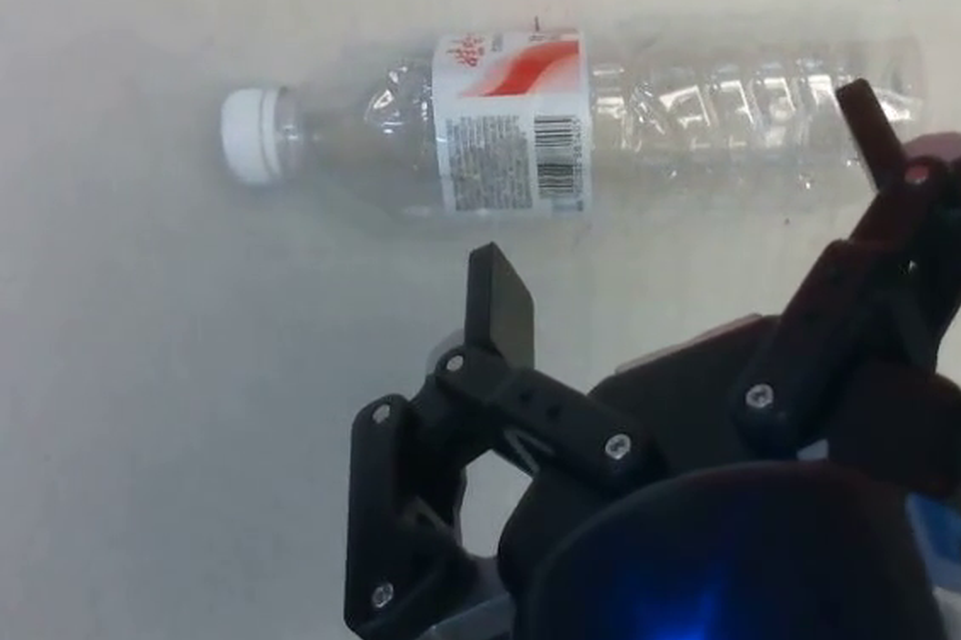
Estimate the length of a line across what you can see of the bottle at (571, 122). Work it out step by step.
Actual size ≈ 24.8 cm
Edges: (221, 126), (919, 119)
Size in the image = √((919 − 221)² + (126 − 119)²) = 698 px
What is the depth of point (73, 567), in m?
0.499
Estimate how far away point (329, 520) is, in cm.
48.6
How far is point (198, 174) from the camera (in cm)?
39.3
